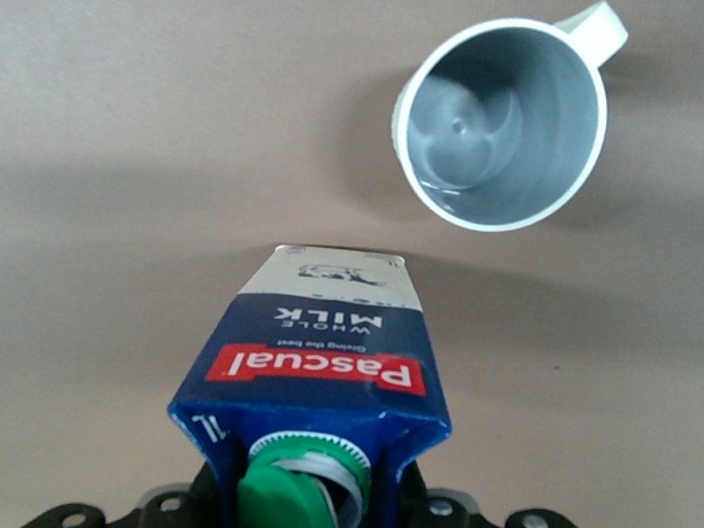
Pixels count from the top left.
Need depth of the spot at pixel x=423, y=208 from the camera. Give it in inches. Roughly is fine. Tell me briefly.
12 inches, roughly.
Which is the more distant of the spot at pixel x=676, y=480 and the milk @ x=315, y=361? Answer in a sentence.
I think the spot at pixel x=676, y=480.
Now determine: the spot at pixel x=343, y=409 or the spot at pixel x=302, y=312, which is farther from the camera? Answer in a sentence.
That's the spot at pixel x=302, y=312.
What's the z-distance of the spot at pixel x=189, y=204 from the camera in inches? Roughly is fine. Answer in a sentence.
That's 12 inches.
